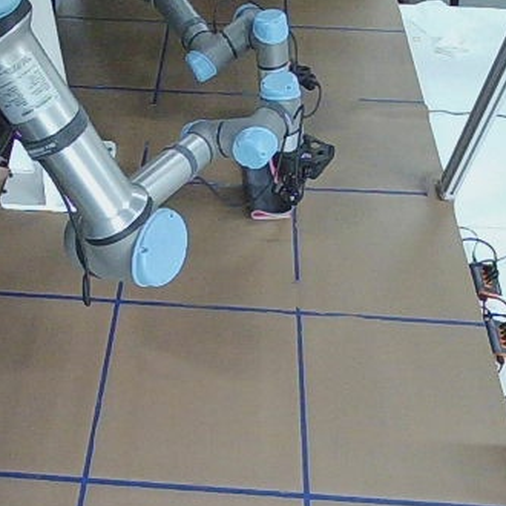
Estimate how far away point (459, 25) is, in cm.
214.7
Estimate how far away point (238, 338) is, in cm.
120.4
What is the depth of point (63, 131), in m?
0.697
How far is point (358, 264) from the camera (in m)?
1.321
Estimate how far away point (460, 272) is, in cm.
130.6
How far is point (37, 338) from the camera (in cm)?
119.9
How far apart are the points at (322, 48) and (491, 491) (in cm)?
148.1
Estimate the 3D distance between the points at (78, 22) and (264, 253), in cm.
120.5
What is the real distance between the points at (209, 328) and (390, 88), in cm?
105.9
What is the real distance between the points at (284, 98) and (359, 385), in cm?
58.1
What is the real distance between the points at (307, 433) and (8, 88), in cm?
77.6
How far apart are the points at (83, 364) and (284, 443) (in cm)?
43.4
